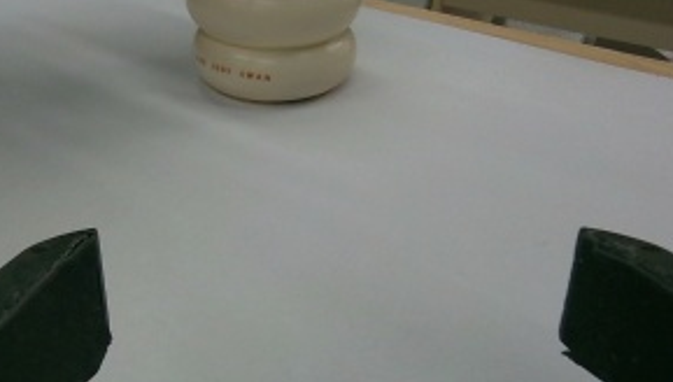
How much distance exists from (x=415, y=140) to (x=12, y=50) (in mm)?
297

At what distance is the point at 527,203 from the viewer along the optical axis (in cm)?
23.7

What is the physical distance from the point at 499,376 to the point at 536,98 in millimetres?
213

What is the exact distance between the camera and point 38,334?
0.214 ft

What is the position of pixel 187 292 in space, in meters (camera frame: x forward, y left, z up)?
(0.180, 0.055, -0.037)

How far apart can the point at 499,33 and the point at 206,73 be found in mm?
290

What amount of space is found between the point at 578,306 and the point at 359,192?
149 millimetres

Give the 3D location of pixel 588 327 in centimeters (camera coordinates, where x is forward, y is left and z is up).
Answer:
(9.1, -4.4, -2.4)

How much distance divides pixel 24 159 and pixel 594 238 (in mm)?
252

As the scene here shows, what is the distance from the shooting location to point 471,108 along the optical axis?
31.2 centimetres

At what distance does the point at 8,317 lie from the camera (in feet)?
0.194

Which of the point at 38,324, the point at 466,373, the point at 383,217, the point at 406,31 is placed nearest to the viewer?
the point at 38,324

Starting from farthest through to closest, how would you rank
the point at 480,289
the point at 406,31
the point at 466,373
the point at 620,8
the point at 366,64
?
the point at 620,8 → the point at 406,31 → the point at 366,64 → the point at 480,289 → the point at 466,373

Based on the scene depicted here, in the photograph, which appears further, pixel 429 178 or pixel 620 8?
pixel 620 8

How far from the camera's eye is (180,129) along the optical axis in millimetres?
274

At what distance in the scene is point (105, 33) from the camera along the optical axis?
0.386m

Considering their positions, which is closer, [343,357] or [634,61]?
[343,357]

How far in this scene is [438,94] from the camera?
0.325 meters

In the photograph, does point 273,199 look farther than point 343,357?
Yes

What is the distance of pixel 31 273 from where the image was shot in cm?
6.8

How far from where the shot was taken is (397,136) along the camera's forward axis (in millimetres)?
280

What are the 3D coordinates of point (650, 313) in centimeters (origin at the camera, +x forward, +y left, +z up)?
(7.9, -4.7, -1.8)

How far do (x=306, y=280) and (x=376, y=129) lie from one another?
0.122m
